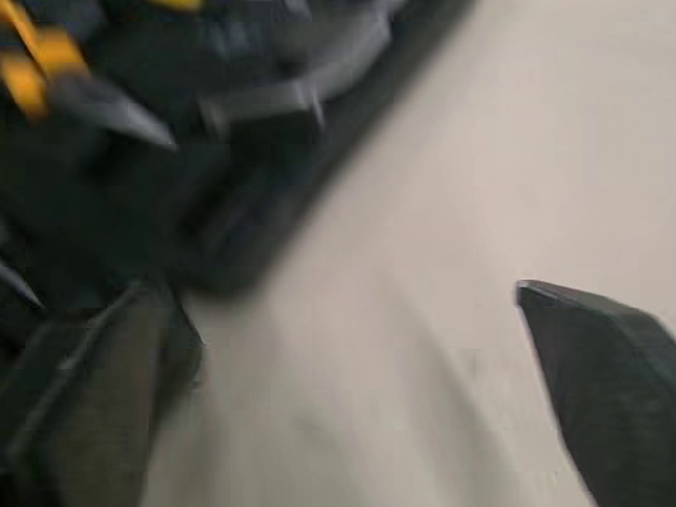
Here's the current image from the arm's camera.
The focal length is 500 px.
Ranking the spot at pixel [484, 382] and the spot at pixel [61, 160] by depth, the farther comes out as the spot at pixel [61, 160].
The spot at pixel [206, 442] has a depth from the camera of 14.8 cm.
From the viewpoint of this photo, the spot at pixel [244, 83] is 18.8 cm away.
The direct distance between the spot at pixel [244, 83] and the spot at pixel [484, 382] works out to 13.4 cm.
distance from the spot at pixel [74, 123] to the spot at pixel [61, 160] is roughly 1.9 cm
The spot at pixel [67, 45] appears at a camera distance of 20.7 cm.
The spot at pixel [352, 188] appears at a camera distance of 18.3 cm.
